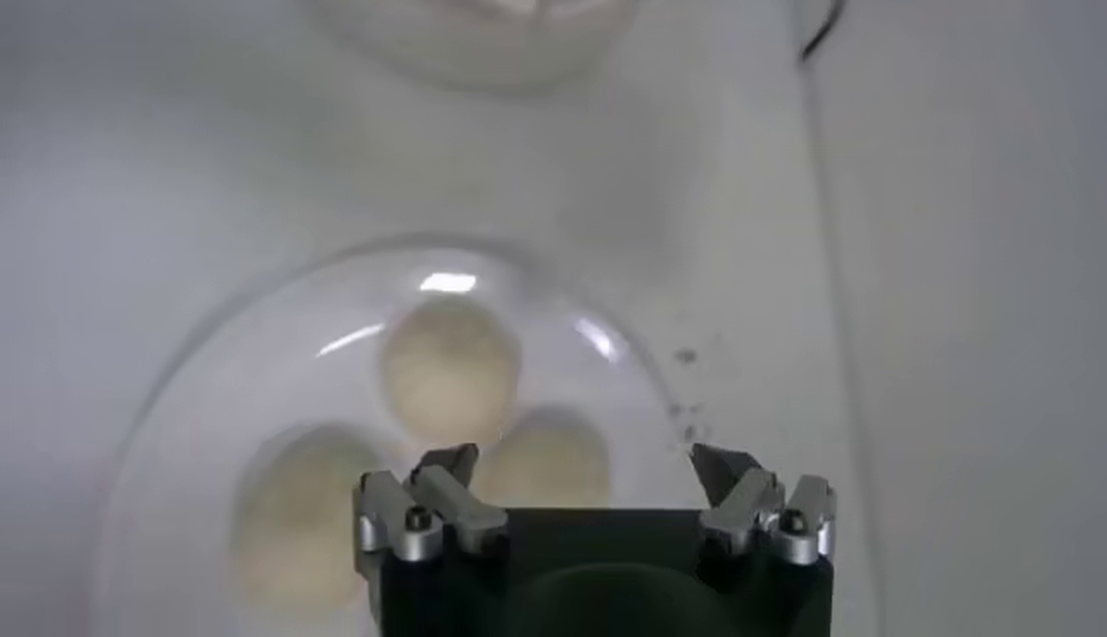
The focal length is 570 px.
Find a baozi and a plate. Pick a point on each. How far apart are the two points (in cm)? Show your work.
Baozi: at (450, 366), depth ≈ 34.1 cm
Plate: at (191, 381), depth ≈ 30.5 cm
Offset across the image ≈ 13.4 cm
Depth offset = 34.1 - 30.5 = 3.6 cm
Distance = sqrt(offset across the image^2 + depth offset^2) = sqrt(13.4^2 + 3.6^2) = 13.9 cm
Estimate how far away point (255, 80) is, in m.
0.350
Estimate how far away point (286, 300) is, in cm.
32.1
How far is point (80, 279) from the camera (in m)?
0.305
